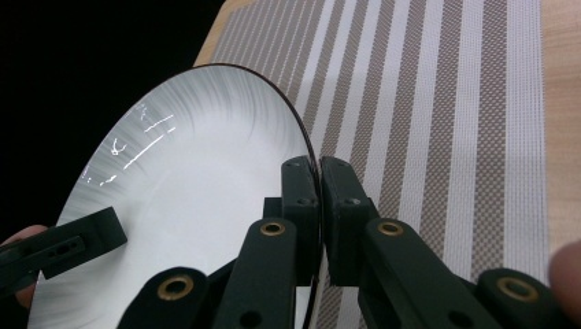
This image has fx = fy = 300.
Pixel <280, 232> appears at a camera distance of 6.9 centimetres.
Judging by eye, pixel <174, 117> is 17.4 centimetres from the camera.
Relative to the camera, pixel <159, 117> sits at a depth of 17.6 centimetres.
Between pixel <66, 274> and pixel <547, 124>, the greater distance from the camera belongs to pixel <66, 274>.
Given pixel <377, 74> and pixel <558, 198>, the farther one from the lens is pixel <377, 74>.
